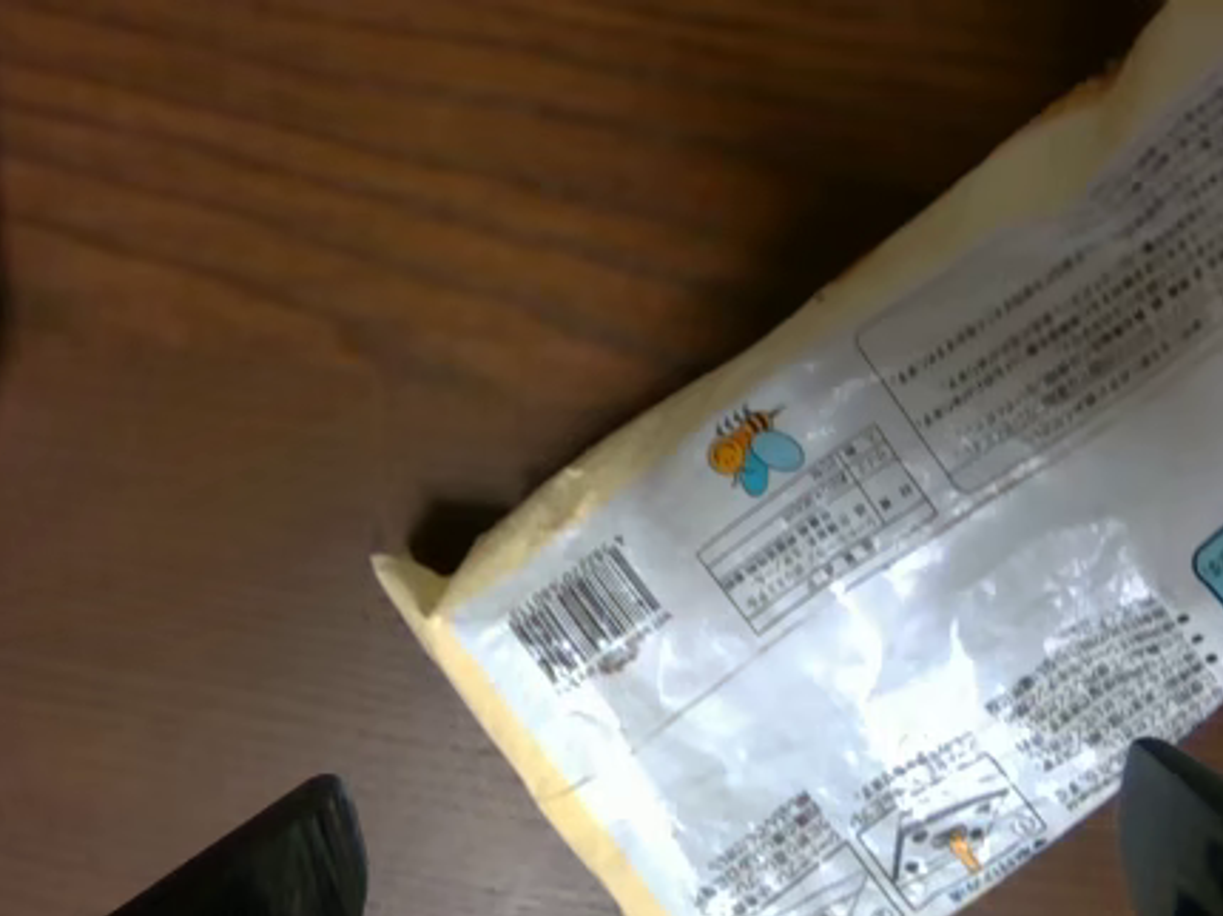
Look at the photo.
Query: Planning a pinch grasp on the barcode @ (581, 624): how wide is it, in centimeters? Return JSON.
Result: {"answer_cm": 2.4}
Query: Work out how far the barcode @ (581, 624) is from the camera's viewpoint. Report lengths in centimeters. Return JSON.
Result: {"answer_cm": 16.8}
